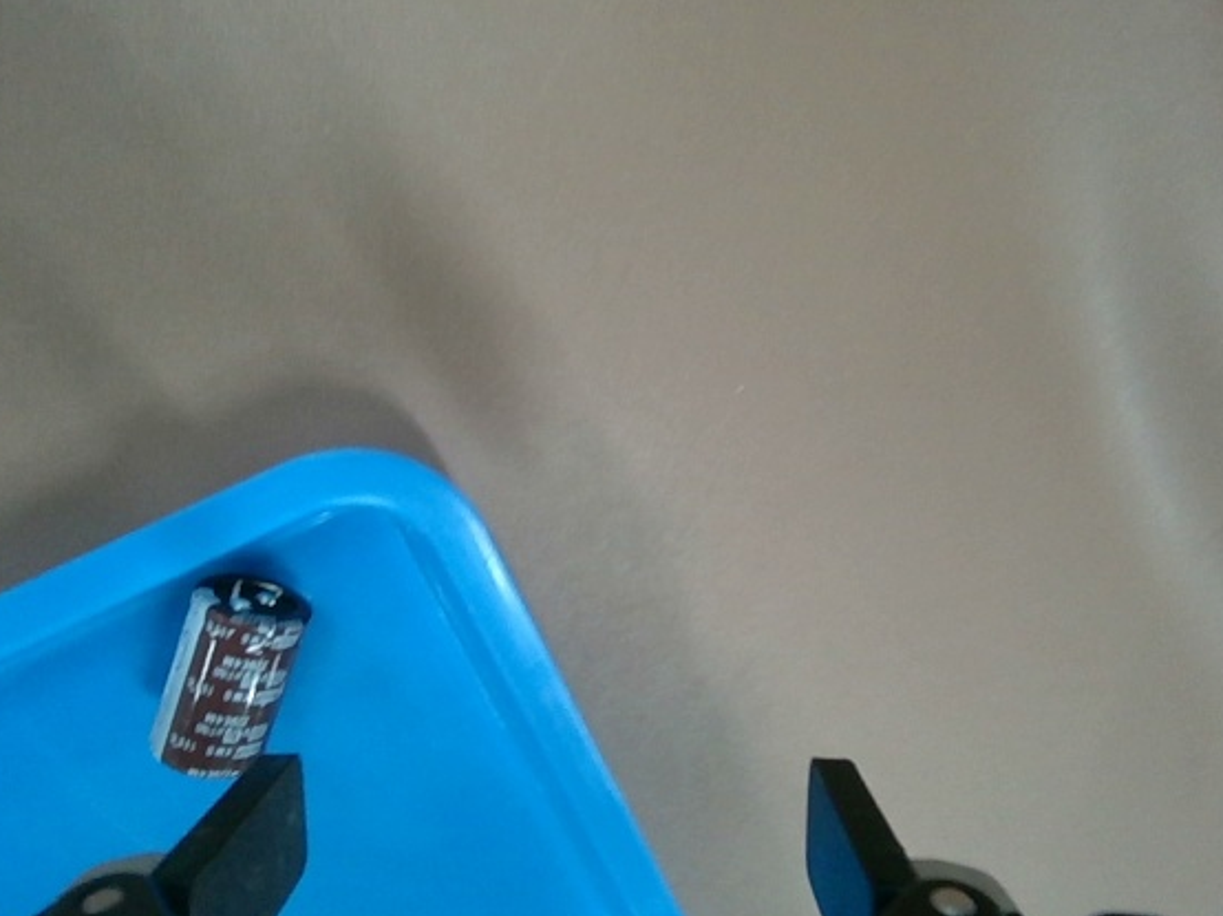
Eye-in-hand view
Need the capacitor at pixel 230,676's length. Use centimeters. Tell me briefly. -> Roughly 5.1 cm.
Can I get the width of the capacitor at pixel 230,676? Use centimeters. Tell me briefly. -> roughly 2.8 cm
